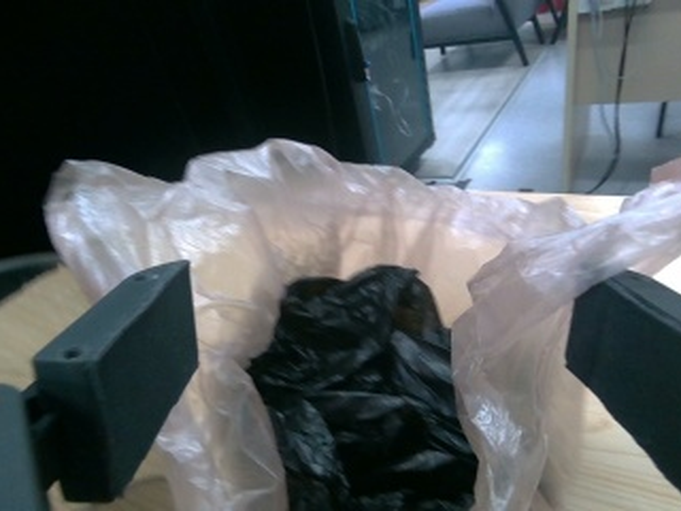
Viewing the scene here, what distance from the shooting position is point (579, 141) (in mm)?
1591

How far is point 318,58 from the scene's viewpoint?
4.435ft

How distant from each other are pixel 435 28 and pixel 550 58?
2.349 feet

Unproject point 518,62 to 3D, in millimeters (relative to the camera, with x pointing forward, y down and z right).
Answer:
(2821, -1184, 1093)

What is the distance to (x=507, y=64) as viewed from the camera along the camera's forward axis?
2.821m

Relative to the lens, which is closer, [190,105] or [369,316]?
[369,316]

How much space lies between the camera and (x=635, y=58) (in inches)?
48.00

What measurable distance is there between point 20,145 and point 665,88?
1650mm

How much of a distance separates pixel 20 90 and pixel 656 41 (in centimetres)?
158.0

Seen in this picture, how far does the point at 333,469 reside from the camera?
0.184 m

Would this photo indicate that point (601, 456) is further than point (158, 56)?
No

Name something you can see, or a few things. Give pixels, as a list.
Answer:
- crumpled black bag (369, 392)

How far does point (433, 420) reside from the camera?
0.196 meters

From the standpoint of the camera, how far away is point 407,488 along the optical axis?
18.8cm

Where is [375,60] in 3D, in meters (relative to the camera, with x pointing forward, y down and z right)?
(1.567, -0.661, 0.120)

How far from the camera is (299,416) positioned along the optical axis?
19.7 centimetres

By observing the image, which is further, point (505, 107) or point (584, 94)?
point (505, 107)

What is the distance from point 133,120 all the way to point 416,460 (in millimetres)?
1397
